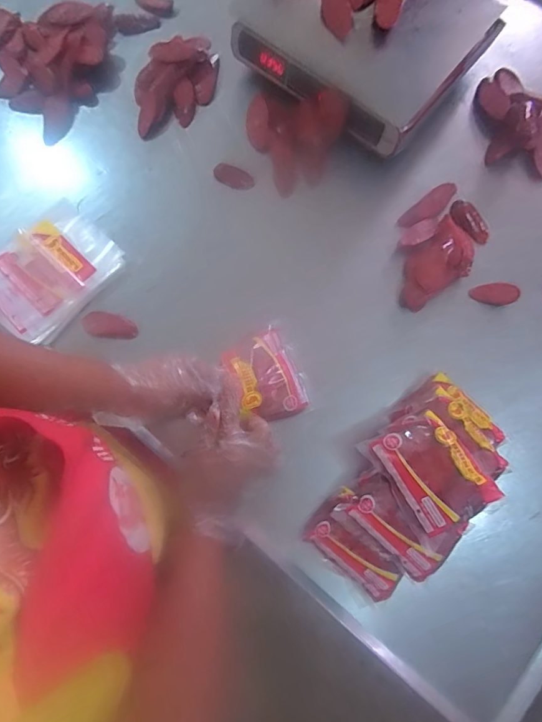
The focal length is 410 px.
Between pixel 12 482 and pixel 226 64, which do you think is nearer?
pixel 12 482

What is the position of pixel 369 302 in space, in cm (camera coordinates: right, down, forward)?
(15.7, -9.3, 66.5)

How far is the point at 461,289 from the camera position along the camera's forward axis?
665mm

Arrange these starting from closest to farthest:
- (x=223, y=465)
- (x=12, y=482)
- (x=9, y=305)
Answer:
(x=12, y=482), (x=223, y=465), (x=9, y=305)

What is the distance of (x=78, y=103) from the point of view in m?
0.739

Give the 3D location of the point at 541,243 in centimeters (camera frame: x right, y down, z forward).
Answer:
(43.7, -19.0, 67.6)

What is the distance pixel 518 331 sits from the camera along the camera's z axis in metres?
0.643

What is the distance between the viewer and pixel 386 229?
2.210ft

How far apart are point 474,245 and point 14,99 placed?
0.826 m

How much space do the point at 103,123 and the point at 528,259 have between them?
76.4cm

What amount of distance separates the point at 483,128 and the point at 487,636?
0.786 meters

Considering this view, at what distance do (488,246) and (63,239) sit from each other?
0.684 m

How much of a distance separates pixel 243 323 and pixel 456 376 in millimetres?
338

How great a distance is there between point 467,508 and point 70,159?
838 mm

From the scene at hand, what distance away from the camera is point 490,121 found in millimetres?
716

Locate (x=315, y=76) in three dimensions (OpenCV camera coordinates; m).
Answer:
(0.071, -0.450, 0.660)

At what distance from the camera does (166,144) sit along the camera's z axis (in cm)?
73.5

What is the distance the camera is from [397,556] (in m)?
0.528

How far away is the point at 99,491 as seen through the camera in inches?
14.30

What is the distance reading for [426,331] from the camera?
2.112ft

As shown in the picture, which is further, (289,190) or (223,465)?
(289,190)

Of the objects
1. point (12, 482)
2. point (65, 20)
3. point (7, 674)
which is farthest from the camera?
point (65, 20)

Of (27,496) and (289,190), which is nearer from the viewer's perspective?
(27,496)
